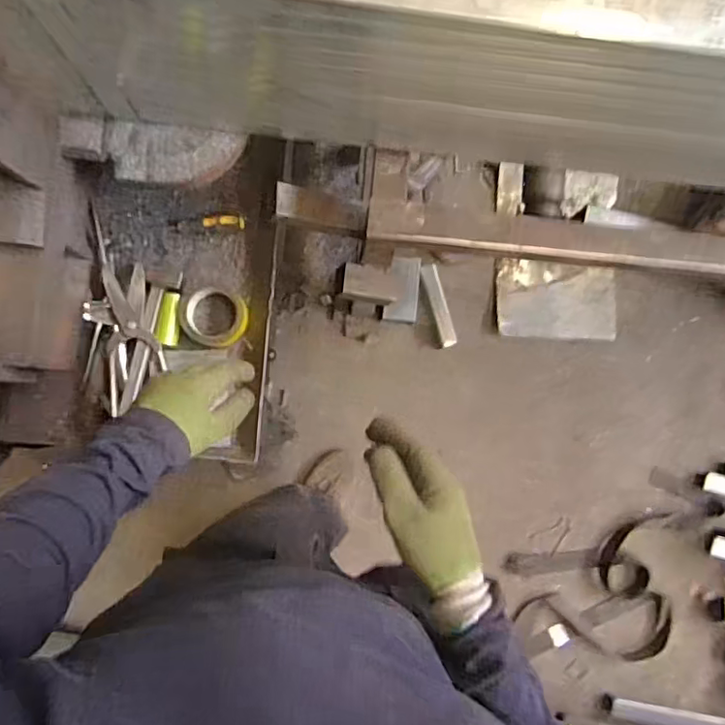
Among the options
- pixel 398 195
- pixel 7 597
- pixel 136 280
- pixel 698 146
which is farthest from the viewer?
pixel 698 146

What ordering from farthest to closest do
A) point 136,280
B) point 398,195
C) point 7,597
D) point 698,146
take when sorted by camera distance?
point 698,146
point 136,280
point 398,195
point 7,597

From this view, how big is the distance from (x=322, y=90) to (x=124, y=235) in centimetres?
39.1

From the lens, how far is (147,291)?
93.0cm

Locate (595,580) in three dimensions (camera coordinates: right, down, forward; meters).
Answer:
(0.593, 0.553, 1.430)

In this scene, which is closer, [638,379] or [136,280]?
[136,280]

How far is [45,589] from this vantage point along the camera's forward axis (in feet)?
1.378

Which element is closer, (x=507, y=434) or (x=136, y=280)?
(x=136, y=280)

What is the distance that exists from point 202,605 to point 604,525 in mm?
1376

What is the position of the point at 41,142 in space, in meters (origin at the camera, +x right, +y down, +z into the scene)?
(-0.391, -0.266, 0.739)

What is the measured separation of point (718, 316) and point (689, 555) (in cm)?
62.1

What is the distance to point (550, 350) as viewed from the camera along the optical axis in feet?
4.755

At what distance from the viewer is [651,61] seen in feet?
4.361

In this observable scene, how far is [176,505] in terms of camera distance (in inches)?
52.01

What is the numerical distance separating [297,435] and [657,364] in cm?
95.2

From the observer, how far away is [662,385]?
148.9 centimetres

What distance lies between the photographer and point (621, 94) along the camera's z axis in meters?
1.420

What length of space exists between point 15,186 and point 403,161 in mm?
489

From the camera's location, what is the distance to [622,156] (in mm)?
1497

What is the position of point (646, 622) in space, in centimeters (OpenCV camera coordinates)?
(72.6, 66.6, 143.2)

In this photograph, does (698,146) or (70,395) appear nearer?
(70,395)

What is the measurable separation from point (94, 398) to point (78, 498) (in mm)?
507

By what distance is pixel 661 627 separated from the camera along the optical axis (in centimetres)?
141.9
